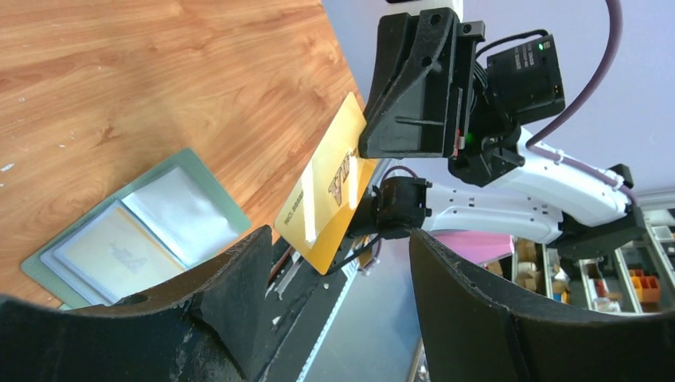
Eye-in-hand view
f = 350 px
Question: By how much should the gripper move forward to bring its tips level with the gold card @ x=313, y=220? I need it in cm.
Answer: 1.4 centimeters

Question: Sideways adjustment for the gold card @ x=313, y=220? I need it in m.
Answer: left 0.013 meters

